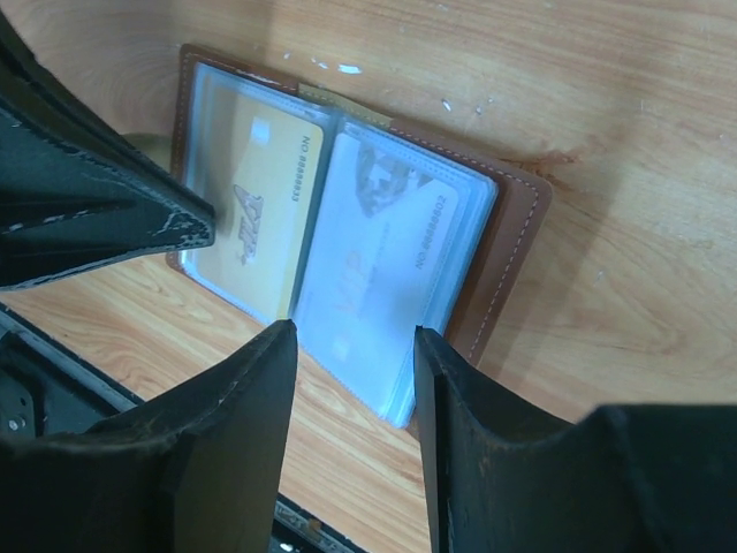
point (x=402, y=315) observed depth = 17.0 cm
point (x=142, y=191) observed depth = 17.7 cm
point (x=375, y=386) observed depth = 18.4 cm
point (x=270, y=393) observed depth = 11.3 cm
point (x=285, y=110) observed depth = 17.7 cm
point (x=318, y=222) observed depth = 18.3 cm
